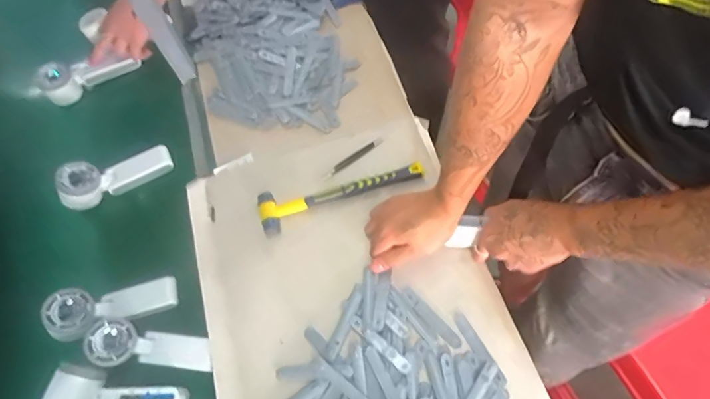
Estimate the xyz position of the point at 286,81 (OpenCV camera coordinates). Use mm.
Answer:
(-115, -198, 739)

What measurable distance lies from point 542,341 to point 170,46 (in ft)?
2.608

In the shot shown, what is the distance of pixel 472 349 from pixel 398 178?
25.1 cm

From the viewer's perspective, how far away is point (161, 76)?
840 millimetres

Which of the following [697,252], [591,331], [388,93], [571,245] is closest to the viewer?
[697,252]

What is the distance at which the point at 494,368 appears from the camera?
1.732ft

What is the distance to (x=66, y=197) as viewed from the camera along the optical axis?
65.4 centimetres

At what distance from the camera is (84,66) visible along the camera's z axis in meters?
0.776

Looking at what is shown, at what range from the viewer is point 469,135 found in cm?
44.7

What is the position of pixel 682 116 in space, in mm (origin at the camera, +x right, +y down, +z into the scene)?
(262, -66, 352)

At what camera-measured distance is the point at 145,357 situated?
573 millimetres

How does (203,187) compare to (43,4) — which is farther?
(43,4)

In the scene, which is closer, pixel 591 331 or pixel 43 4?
pixel 591 331

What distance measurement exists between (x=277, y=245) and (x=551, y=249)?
35.5 centimetres

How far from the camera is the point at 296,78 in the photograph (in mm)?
740

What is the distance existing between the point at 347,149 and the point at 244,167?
160mm

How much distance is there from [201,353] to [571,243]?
46.5 centimetres

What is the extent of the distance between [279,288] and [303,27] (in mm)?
468

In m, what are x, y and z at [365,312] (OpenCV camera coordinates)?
(0.013, 0.147, 0.570)

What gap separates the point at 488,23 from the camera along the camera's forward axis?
358 millimetres

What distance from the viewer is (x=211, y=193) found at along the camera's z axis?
670 mm

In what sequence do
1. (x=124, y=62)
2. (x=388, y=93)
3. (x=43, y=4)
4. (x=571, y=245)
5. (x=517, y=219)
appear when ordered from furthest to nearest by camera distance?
(x=43, y=4) → (x=124, y=62) → (x=388, y=93) → (x=517, y=219) → (x=571, y=245)

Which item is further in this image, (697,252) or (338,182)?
(338,182)
